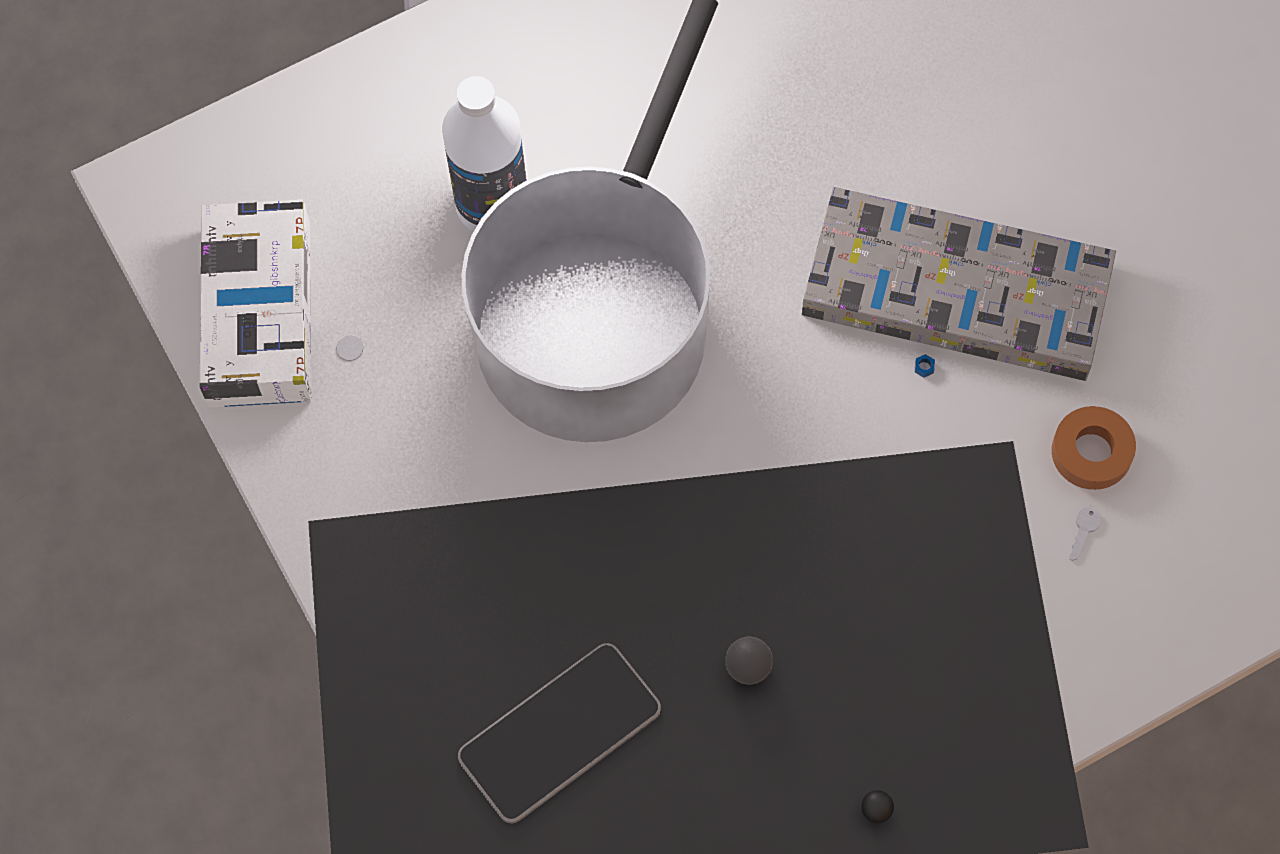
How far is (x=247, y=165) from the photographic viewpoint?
2.204 m

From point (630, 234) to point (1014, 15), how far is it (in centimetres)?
40.8

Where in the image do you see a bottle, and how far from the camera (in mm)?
[482,149], 2045 mm

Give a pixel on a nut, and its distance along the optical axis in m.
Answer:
(926, 360), 2.117 m

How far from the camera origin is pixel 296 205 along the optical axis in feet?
7.015

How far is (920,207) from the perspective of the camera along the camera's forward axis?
7.026 feet

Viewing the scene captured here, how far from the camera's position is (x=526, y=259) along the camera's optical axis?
7.088ft

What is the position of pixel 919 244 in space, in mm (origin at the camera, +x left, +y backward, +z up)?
(-235, -2128, 154)

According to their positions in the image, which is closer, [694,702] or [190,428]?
[694,702]

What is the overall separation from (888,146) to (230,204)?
0.569 m

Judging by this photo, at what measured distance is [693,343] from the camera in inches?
79.99

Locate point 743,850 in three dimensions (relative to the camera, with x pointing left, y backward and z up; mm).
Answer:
(-80, -1965, -329)

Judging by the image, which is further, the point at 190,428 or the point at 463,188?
the point at 190,428

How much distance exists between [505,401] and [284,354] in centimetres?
18.6

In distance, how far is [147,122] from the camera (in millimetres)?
3284

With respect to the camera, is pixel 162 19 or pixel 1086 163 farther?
pixel 162 19

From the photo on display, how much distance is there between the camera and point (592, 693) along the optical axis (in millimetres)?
2007

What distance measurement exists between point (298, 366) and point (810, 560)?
1.475 feet

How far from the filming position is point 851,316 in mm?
2116
